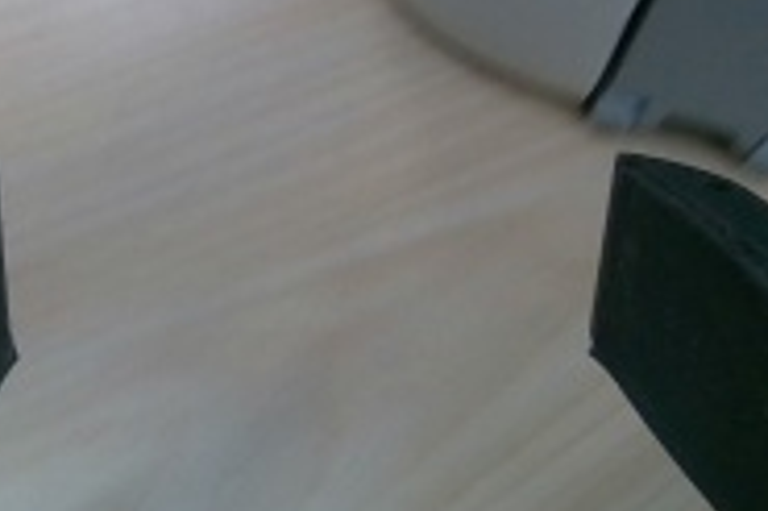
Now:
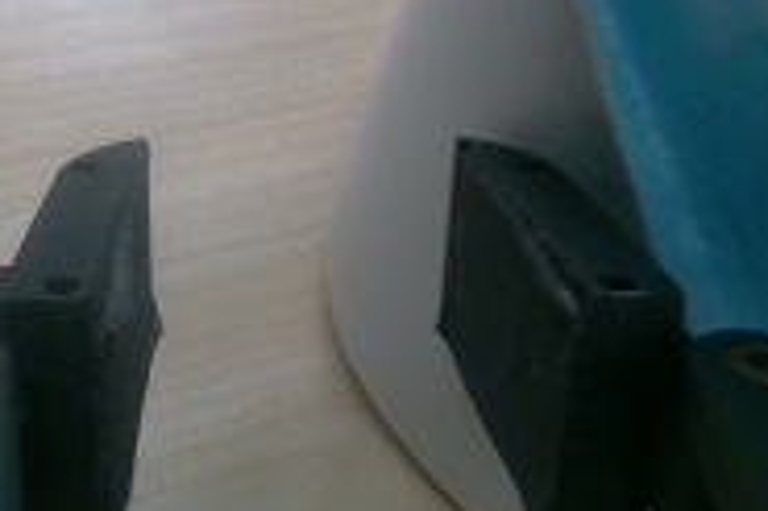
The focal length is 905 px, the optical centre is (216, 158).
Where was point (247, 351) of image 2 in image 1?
[92, 314]
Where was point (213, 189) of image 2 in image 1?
[59, 158]
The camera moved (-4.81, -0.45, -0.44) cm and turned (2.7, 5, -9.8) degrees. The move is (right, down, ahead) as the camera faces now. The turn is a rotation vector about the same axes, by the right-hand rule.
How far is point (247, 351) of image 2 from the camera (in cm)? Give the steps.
Same point in image 1: (92, 314)
Lens distortion: small
Without the rotation = (92, 314) rotated by (-2.7, -5, 9.8) degrees = (-20, 330)
Shift in x = -20 - 247 = -267 px
Pixels from centre = -20 - 216 = -236 px
Depth = (focal length * move right - pixels from centre * move ahead) / shift = (905 * (-4.81) - (-236) * (-0.44)) / (-267) = (-4353.05 - 103.84) / (-267) = -4456.89 / (-267) = 16.7 cm
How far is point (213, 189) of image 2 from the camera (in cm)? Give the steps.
Same point in image 1: (59, 158)
Lens distortion: small
Without the rotation = (59, 158) rotated by (-2.7, -5, 9.8) degrees = (-25, 167)
Shift in x = -25 - 213 = -238 px
Pixels from centre = -25 - 216 = -241 px
Depth = (focal length * move right - pixels from centre * move ahead) / shift = (905 * (-4.81) - (-241) * (-0.44)) / (-238) = (-4353.05 - 106.04) / (-238) = -4459.09 / (-238) = 18.7 cm
